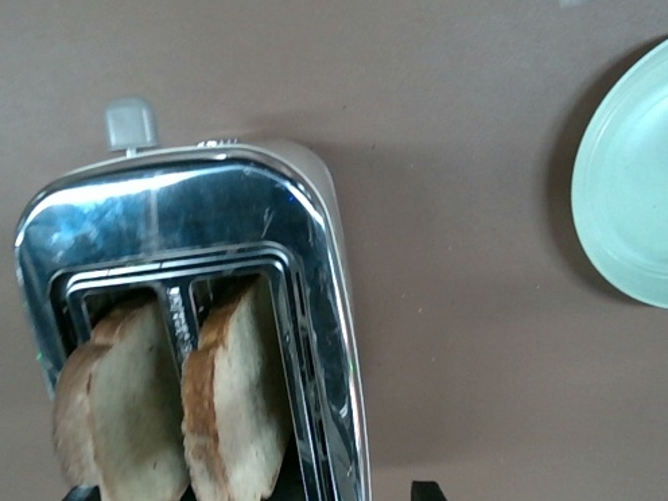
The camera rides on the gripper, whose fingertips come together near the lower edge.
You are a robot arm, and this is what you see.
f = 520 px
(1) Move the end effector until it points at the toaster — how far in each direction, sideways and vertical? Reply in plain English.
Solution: Jog 2.4 cm to the right and 5.1 cm up.
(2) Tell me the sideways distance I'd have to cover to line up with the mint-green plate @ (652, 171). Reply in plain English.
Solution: Something like 26.8 cm to the right.
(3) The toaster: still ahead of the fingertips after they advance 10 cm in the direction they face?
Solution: No
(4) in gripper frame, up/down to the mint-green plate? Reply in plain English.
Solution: 13.4 cm up relative to the gripper axis.
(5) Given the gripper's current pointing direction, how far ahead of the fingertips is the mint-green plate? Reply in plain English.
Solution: 21.9 cm ahead.
